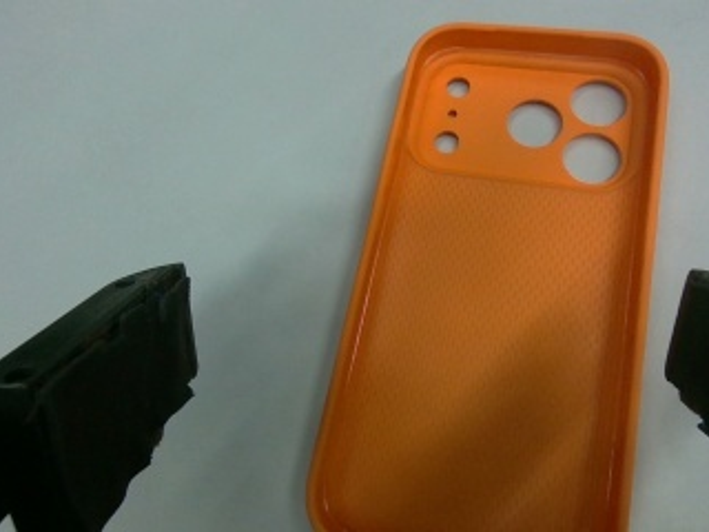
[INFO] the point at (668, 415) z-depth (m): 0.12
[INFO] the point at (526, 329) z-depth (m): 0.13
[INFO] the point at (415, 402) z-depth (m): 0.13
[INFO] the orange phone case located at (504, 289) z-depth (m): 0.13
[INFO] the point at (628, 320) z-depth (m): 0.12
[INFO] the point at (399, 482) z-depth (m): 0.12
